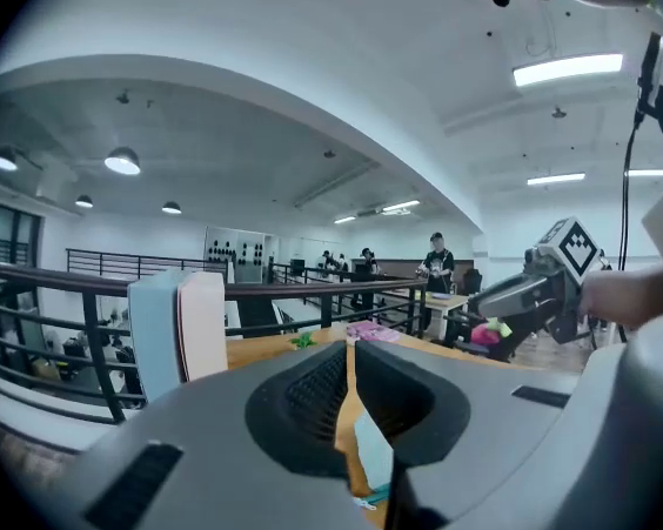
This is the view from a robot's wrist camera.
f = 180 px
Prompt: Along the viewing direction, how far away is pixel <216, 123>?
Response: It's roughly 7.6 ft from the lens.

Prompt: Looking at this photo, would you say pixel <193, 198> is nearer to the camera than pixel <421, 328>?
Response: no

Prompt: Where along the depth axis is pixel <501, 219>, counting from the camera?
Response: Close to 10.9 ft.

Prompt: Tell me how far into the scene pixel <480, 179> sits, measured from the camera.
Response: Its depth is about 10.6 ft.

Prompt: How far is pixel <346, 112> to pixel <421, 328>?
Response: It's about 7.1 ft.

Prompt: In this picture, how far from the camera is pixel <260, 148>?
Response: Its depth is about 10.4 ft.

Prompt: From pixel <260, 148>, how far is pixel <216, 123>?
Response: Roughly 3.3 ft.

